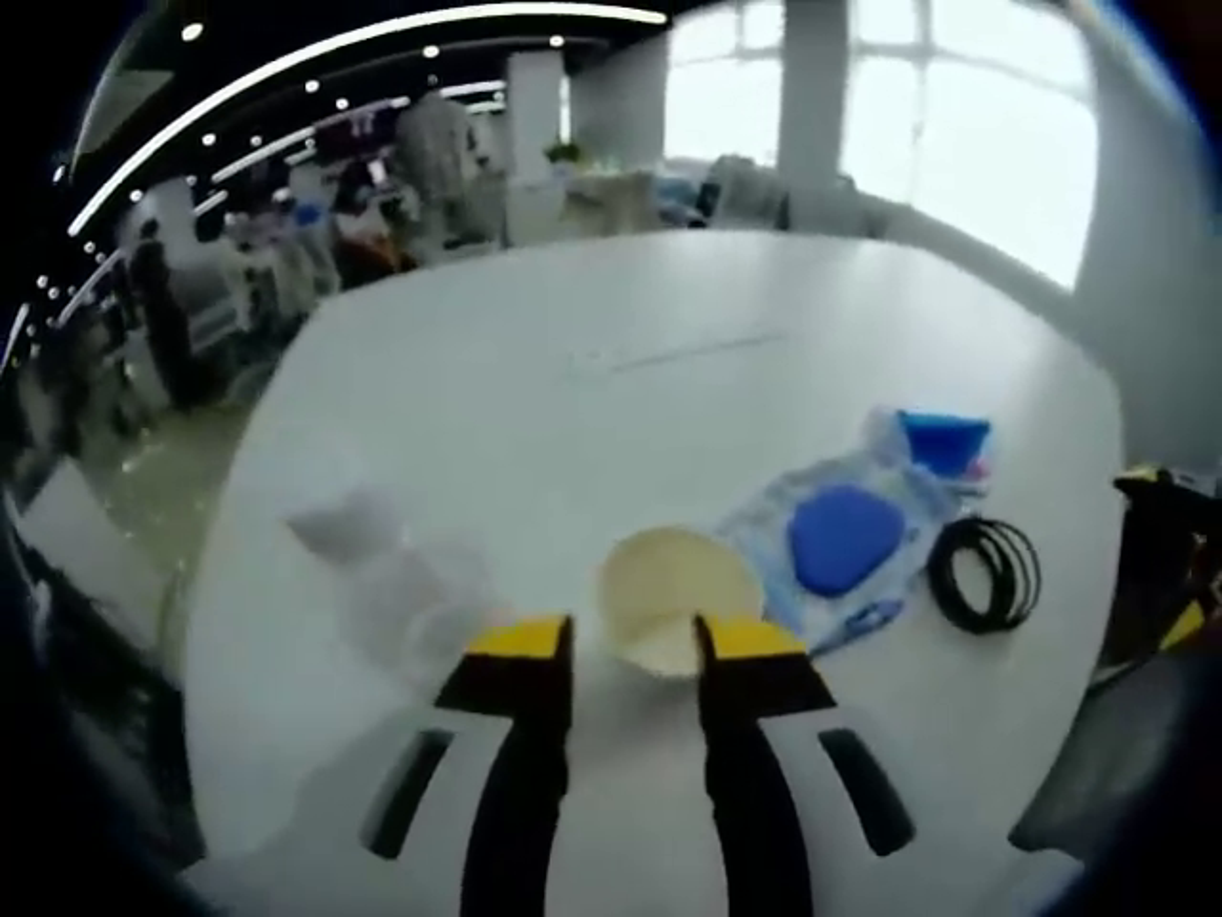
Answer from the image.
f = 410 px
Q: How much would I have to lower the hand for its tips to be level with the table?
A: 110mm
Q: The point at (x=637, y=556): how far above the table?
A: 80mm
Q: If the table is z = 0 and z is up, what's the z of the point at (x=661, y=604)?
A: 76mm
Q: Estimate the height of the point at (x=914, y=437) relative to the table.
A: 31mm
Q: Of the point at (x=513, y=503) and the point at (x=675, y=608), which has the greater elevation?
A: The point at (x=675, y=608)
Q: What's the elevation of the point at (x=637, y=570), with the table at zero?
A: 78mm
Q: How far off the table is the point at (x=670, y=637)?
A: 77mm
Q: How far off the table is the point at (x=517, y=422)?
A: 0mm
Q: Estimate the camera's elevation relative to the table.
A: 232mm
